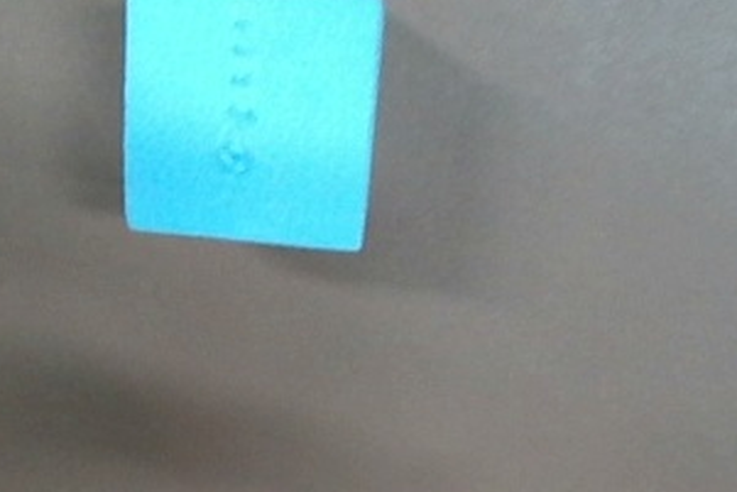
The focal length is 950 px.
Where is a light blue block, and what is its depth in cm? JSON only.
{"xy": [250, 79], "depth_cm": 21.8}
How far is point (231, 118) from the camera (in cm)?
22.0
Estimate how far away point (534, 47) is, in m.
0.27
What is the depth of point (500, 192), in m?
0.28
